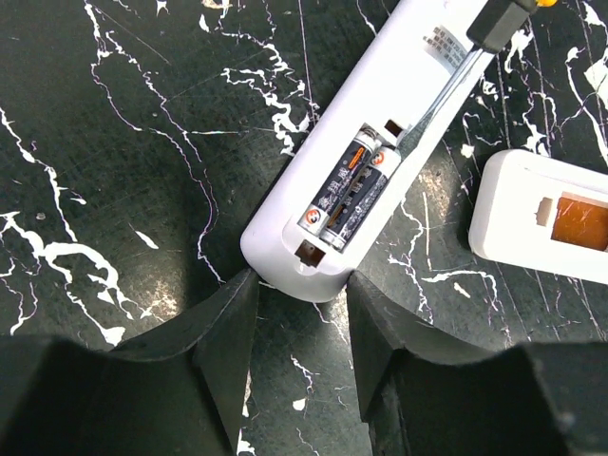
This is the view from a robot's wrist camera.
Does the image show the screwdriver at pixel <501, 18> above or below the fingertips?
above

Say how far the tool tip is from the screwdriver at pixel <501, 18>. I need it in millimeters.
108 mm

